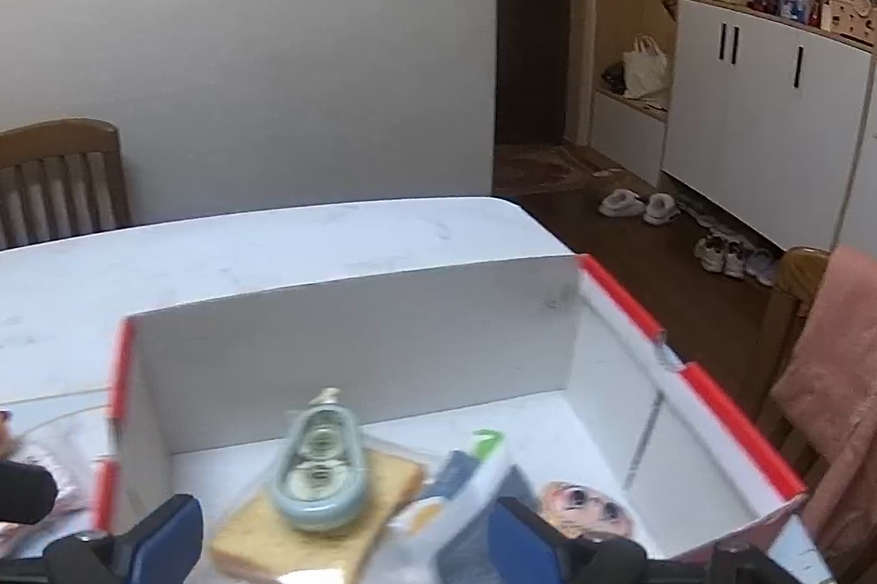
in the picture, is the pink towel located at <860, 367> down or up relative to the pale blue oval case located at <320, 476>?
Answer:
up
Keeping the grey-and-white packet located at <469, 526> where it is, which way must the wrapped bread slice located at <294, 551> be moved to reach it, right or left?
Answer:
right
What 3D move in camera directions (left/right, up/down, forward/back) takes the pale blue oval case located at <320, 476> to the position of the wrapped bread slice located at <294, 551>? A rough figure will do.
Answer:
left by 12 millimeters; down by 36 millimeters; back by 14 millimeters
